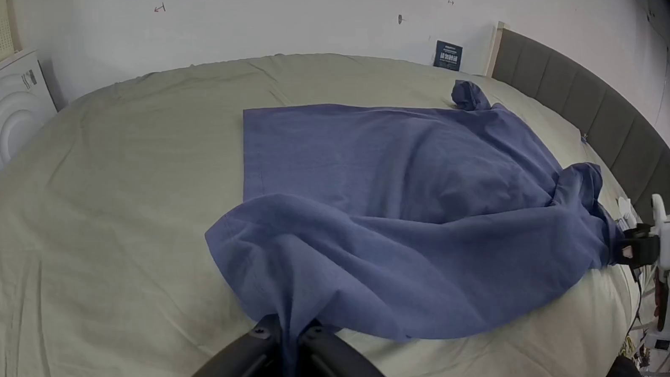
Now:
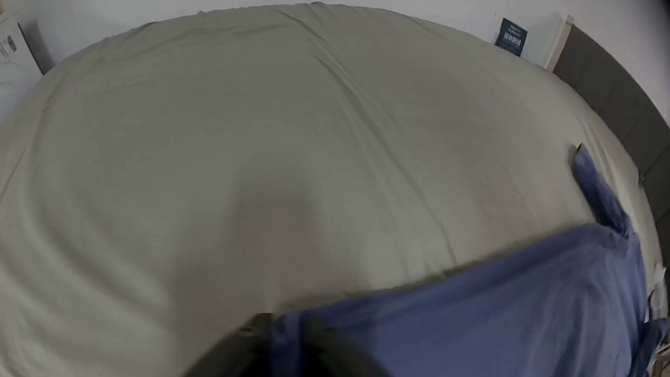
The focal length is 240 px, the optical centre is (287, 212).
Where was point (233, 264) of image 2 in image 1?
[222, 166]
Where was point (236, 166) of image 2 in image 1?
[223, 138]
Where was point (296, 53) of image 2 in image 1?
[258, 90]
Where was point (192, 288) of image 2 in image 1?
[202, 176]
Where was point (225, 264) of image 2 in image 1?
[218, 167]
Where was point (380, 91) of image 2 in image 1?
[304, 104]
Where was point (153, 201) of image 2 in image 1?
[182, 153]
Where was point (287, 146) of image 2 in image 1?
[249, 129]
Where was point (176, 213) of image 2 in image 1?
[195, 155]
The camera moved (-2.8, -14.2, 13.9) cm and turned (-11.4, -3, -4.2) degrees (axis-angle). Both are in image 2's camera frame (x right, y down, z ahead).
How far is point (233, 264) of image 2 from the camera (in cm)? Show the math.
Same point in image 1: (222, 166)
Lens distortion: small
Without the rotation = (222, 166) rotated by (11.4, 3, 4.2) degrees = (237, 110)
Disparity in y = 110 - 264 = -154 px
Pixels from centre = 110 - 212 = -102 px
Depth = (focal length · move down - pixels from centre · move ahead) / disparity = (240 · (-14.2) - (-102) · 13.9) / (-154) = (-3408 - (-1417.8)) / (-154) = -1990.2 / (-154) = 12.9 cm
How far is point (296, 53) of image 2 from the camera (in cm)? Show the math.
Same point in image 1: (258, 90)
Lens distortion: too large to triangulate
Estimated depth ≈ 26.8 cm
